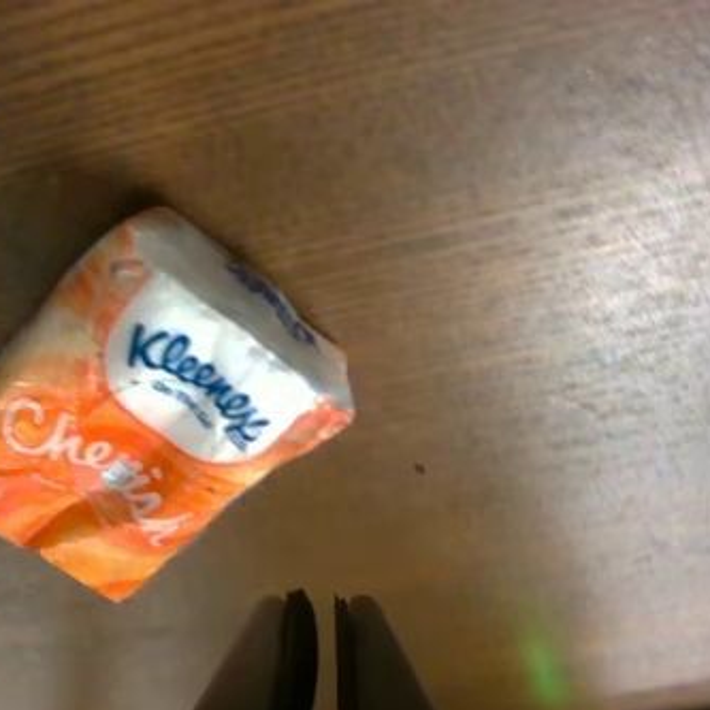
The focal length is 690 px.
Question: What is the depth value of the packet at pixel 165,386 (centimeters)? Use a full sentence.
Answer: The range from the camera to the packet at pixel 165,386 is 11.9 cm.

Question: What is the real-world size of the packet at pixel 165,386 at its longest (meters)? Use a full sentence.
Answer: The longest visible dimension of the packet at pixel 165,386 is 0.072 m.

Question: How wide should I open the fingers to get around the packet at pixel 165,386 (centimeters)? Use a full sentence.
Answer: The breadth of the packet at pixel 165,386 is about 4.9 cm.

